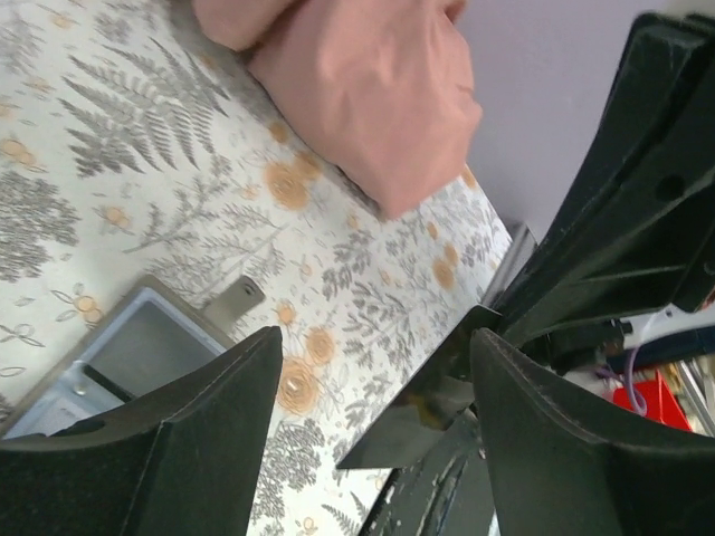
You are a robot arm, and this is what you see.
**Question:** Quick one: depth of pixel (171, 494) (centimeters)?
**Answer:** 7.4

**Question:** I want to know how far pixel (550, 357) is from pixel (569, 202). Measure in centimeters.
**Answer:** 35.6

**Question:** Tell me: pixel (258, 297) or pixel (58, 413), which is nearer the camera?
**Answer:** pixel (58, 413)

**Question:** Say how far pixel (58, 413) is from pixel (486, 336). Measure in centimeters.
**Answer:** 20.9

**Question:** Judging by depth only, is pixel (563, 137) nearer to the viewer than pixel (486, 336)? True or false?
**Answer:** False.

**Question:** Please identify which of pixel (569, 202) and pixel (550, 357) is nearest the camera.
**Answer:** pixel (569, 202)

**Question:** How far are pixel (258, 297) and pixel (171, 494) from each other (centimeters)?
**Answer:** 23.4

